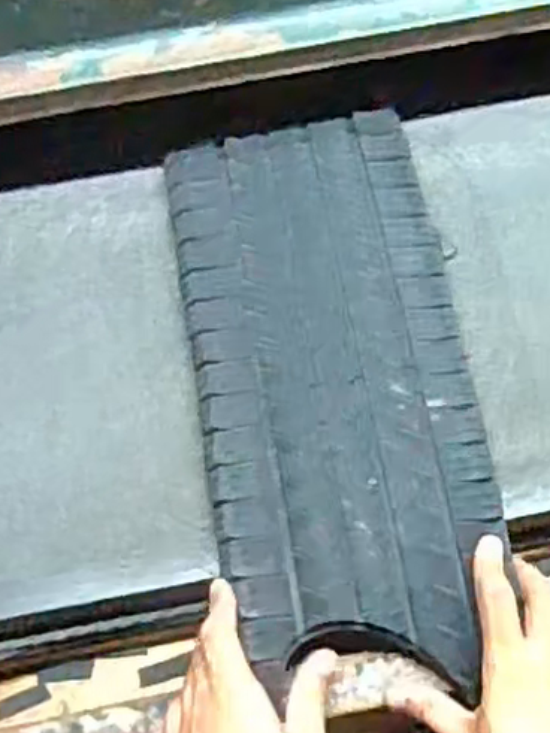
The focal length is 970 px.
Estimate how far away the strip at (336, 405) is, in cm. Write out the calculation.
Endpoints: (358, 113), (457, 697)
Physical size ≈ 38.8 cm
Size in pixels = √((457 − 358)² + (697 − 113)²) = 592 px
Depth = focal length × physical size ÷ size in pixels = 970 × 38.8 ÷ 592 = 63.6 cm
